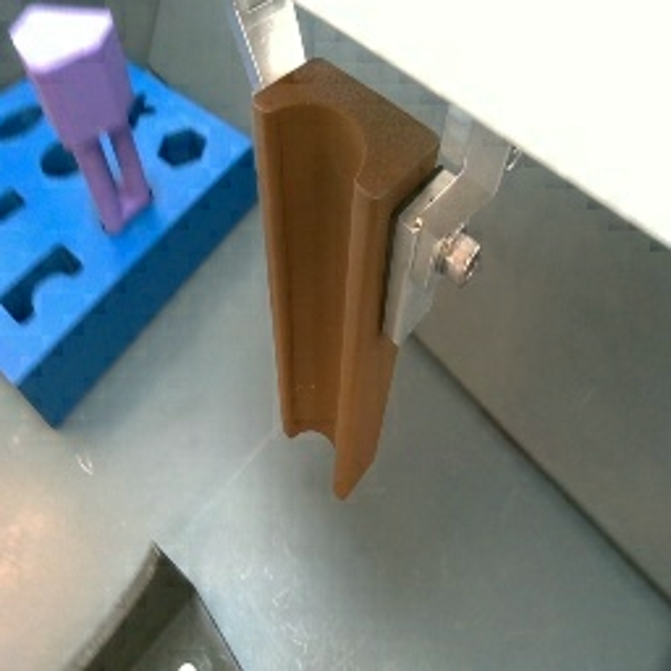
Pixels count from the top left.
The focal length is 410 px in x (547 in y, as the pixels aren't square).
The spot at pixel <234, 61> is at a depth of 422mm.
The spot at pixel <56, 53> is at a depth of 231mm.
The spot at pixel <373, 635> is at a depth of 242mm.
